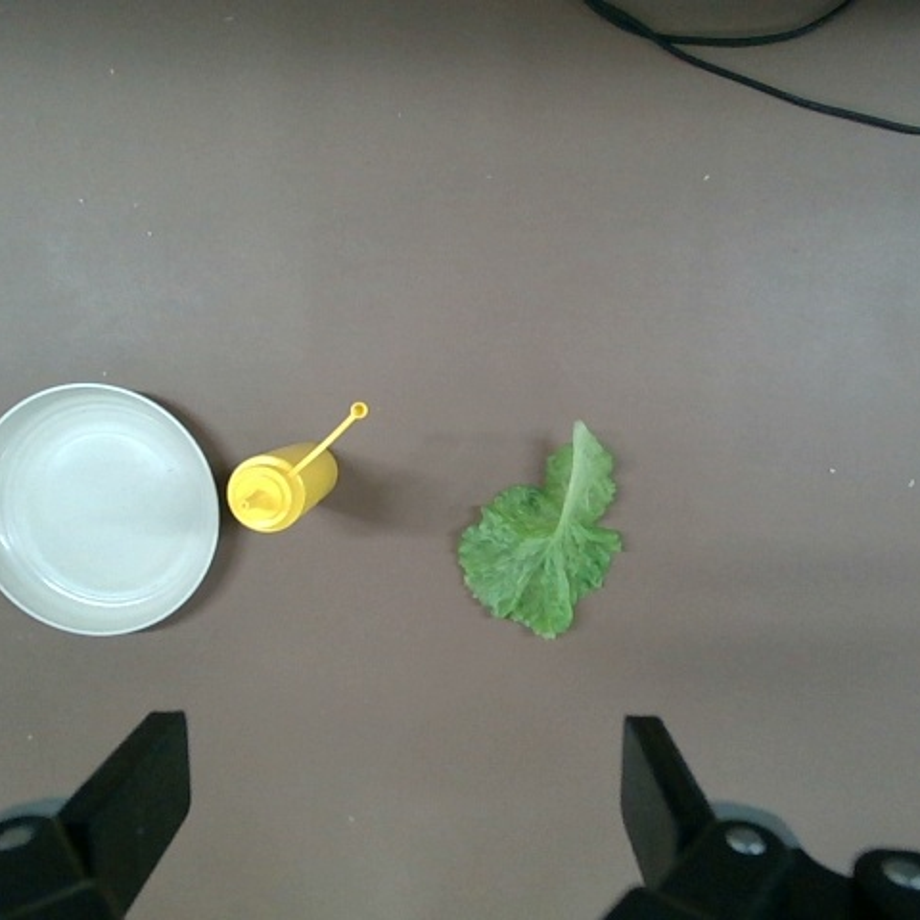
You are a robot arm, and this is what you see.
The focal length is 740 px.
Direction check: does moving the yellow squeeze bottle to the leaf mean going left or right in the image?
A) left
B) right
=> B
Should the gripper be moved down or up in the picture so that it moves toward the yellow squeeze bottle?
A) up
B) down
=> A
